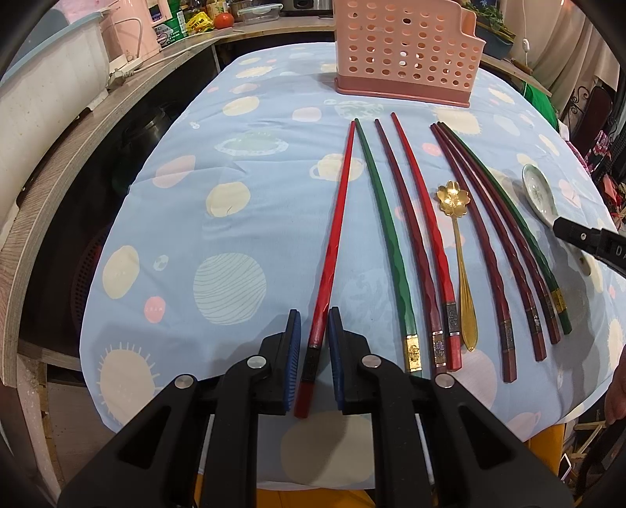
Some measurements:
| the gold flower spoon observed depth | 14.3 centimetres |
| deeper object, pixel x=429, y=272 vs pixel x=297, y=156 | Pixel x=297, y=156 |
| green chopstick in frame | YES |
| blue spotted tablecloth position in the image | x=235, y=195 |
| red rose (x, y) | Red rose not visible |
